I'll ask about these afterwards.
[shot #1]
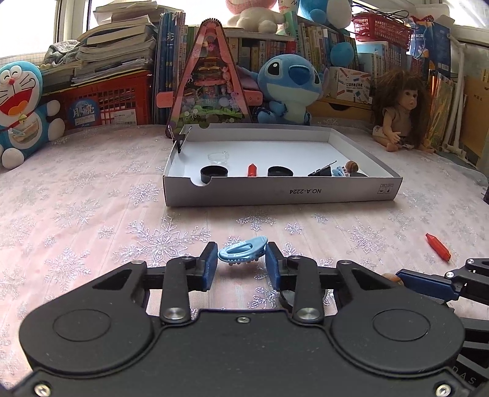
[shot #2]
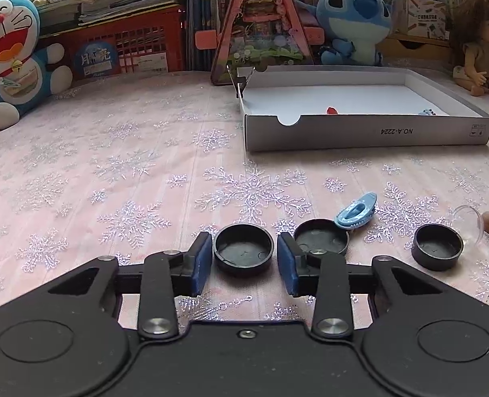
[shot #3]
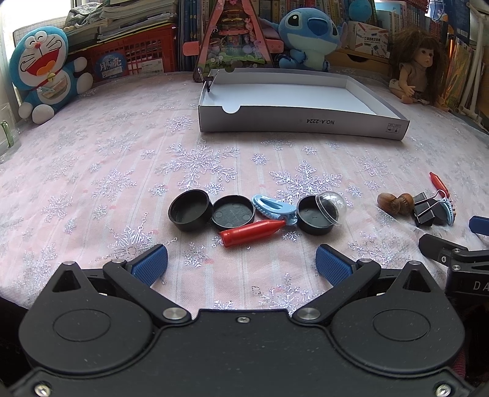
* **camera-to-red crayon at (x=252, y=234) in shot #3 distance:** 0.155 meters.
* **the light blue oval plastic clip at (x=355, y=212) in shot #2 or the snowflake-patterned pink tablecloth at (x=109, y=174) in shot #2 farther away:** The snowflake-patterned pink tablecloth.
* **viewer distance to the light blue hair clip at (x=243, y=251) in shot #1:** 0.162 meters.
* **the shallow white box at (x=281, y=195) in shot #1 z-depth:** 0.241 meters.
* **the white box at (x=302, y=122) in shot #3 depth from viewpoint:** 0.264 meters.
